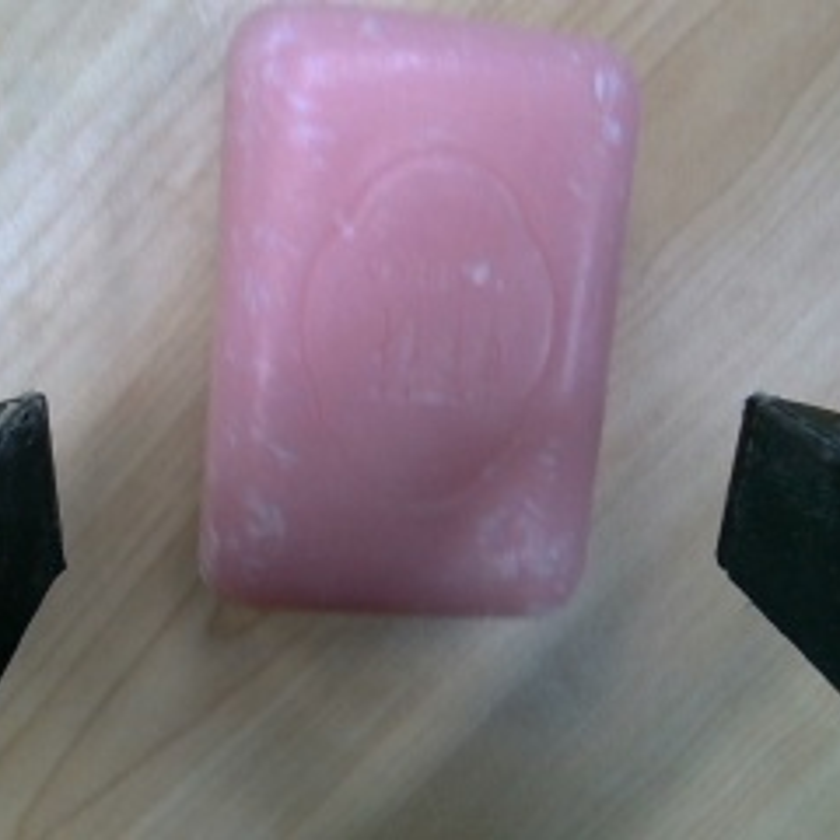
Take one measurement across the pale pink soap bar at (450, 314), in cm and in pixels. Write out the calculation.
Real size: about 4.9 cm
Endpoints: (222, 301), (610, 324)
Apparent size = sqrt((610 - 222)^2 + (324 - 301)^2) = 389 px
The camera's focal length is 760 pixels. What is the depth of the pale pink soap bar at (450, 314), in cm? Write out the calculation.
Distance = focal length * real size / apparent size = 760 * 4.9 / 389 = 9.6 cm
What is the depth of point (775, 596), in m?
0.087
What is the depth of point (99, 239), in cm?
11.6
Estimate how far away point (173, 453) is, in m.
0.122
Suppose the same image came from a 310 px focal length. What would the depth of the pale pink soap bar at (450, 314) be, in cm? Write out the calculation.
Distance = focal length * real size / apparent size = 310 * 4.9 / 389 = 3.9 cm
